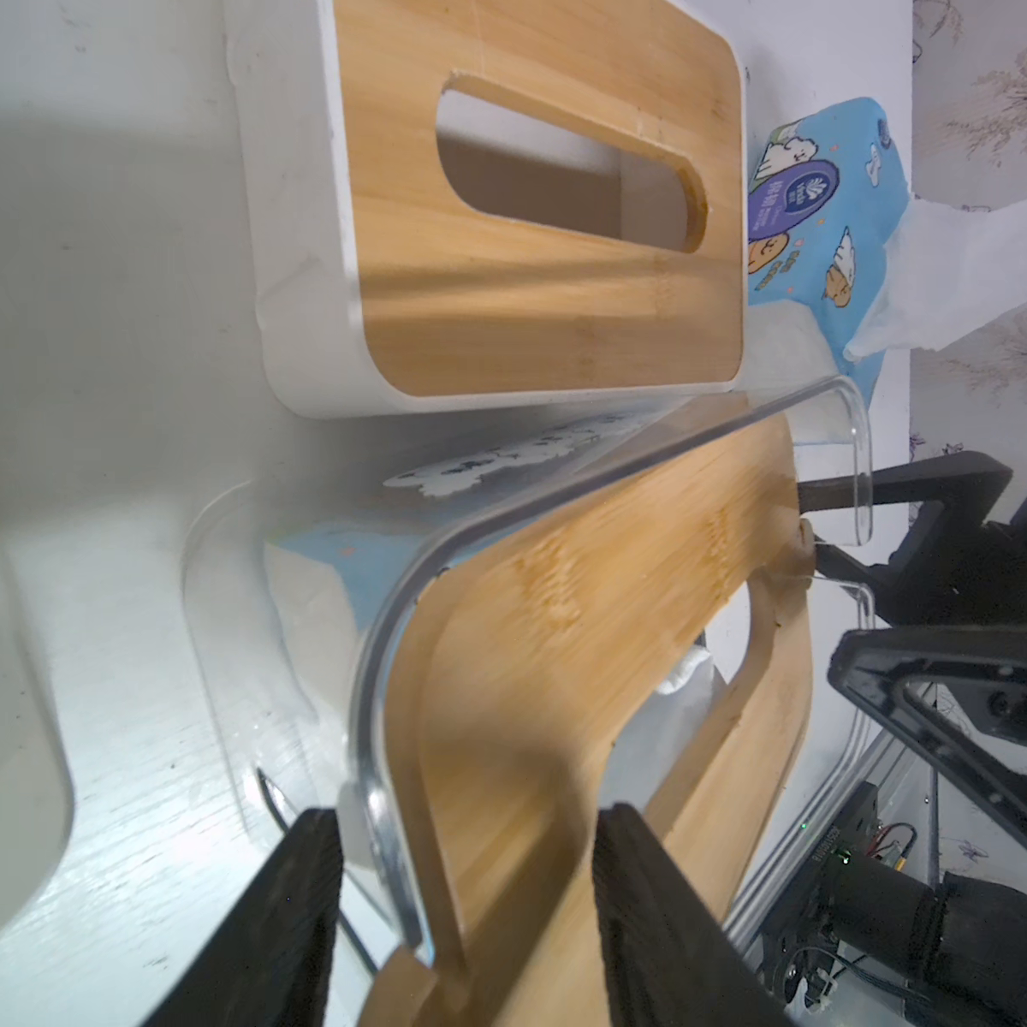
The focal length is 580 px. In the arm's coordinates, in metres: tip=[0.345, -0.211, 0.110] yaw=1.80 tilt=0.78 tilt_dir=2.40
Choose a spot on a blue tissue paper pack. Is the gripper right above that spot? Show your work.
Blue tissue paper pack: pixel (829, 180)
Going straight down, the gripper lands at: (474, 832)
Error right in the picture ≈ 0.261 m
Error up in the picture ≈ 0.189 m
Picture right, in the arm's axes = (cos(yaw), sin(yaw)) = (cos(1.80), sin(1.80)) = (-0.227, 0.974)
Picture up, in the arm's axes = (-sin(yaw), cos(yaw)) = (-0.974, -0.227)
Move = error right × picture right + error up × picture up = 0.261 × (-0.227, 0.974) + 0.189 × (-0.974, -0.227) = (-0.243, 0.211) m
New position = tip + move = (0.345, -0.211) + (-0.243, 0.211) = (0.102, 0.000) m
Distance to move = √((-0.243)² + 0.211²) = 0.322 m
Lined up (within 0.02 m)? 0.322 ≥ 0.02, so no
